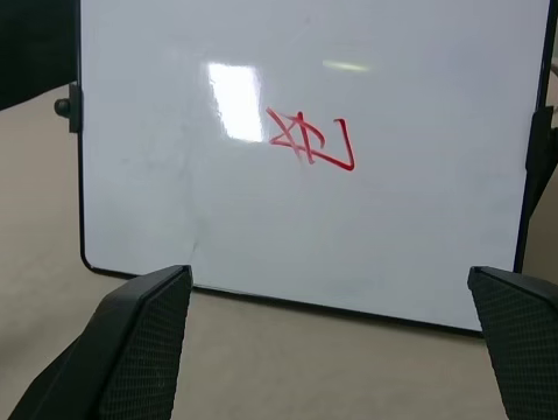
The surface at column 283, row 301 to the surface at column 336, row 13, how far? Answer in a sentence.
The estimated distance from the surface at column 336, row 13 to the surface at column 283, row 301 is 16.9 cm.

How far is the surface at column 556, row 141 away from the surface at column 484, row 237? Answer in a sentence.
The segment joining the surface at column 556, row 141 and the surface at column 484, row 237 has a length of 6.0 cm.

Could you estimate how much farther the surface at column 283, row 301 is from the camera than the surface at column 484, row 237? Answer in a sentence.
Seen from the camera, the surface at column 283, row 301 lies further off than the surface at column 484, row 237 by about 4.1 cm.

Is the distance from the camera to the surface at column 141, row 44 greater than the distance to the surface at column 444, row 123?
yes

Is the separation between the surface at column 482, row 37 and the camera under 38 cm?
yes

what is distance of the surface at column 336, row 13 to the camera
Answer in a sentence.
The camera's distance to the surface at column 336, row 13 comes out to 25.7 cm.

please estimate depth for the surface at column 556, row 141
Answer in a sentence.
The camera's distance to the surface at column 556, row 141 comes out to 23.6 cm.

